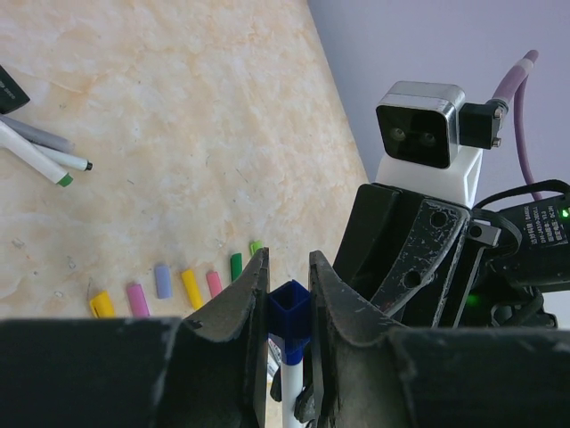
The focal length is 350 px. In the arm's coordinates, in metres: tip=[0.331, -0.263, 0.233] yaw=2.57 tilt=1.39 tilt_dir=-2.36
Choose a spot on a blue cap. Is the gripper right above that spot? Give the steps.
Blue cap: pixel (289, 300)
Going straight down, the gripper lands at: (96, 308)
Error right in the picture ~ -0.009 m (measured parallel to the ground, though from here the point appears right of the landing spot)
Error up in the picture ~ -0.019 m (measured parallel to the ground, though from here the point appears above the landing spot)
Picture right, in the arm's axes = (cos(yaw), sin(yaw)) = (cos(2.57), sin(2.57)) = (-0.841, 0.541)
Picture up, in the arm's axes = (-sin(yaw), cos(yaw)) = (-0.541, -0.841)
Move = error right * picture right + error up * picture up = -0.009 * (-0.841, 0.541) + (-0.019) * (-0.541, -0.841) = (0.018, 0.011) m
Target = tip + move = (0.331, -0.263) + (0.018, 0.011) = (0.349, -0.252) m
Length of the move = sqrt(0.018**2 + 0.011**2) = 0.021 m
Lined up (within 0.02 m)? 0.021 >= 0.02, so no
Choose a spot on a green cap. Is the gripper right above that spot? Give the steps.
Green cap: pixel (68, 178)
Going straight down, the gripper lands at: (96, 308)
Error right in the picture ~ -0.049 m
Error up in the picture ~ 0.092 m
Picture right, in the arm's axes = (cos(yaw), sin(yaw)) = (cos(2.57), sin(2.57)) = (-0.841, 0.541)
Picture up, in the arm's axes = (-sin(yaw), cos(yaw)) = (-0.541, -0.841)
Move = error right * picture right + error up * picture up = -0.049 * (-0.841, 0.541) + 0.092 * (-0.541, -0.841) = (-0.009, -0.104) m
Target = tip + move = (0.331, -0.263) + (-0.009, -0.104) = (0.322, -0.367) m
Length of the move = sqrt((-0.009)**2 + (-0.104)**2) = 0.104 m
Lined up (within 0.02 m)? 0.104 >= 0.02, so no
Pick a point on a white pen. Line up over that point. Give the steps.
White pen: pixel (11, 140)
Going straight down, the gripper lands at: (96, 308)
Error right in the picture ~ -0.090 m
Error up in the picture ~ 0.104 m
Picture right, in the arm's axes = (cos(yaw), sin(yaw)) = (cos(2.57), sin(2.57)) = (-0.841, 0.541)
Picture up, in the arm's axes = (-sin(yaw), cos(yaw)) = (-0.541, -0.841)
Move = error right * picture right + error up * picture up = -0.090 * (-0.841, 0.541) + 0.104 * (-0.541, -0.841) = (0.019, -0.136) m
Target = tip + move = (0.331, -0.263) + (0.019, -0.136) = (0.350, -0.399) m
Length of the move = sqrt(0.019**2 + (-0.136)**2) = 0.137 m
Already lined up (within 0.02 m)? 0.137 >= 0.02, so no
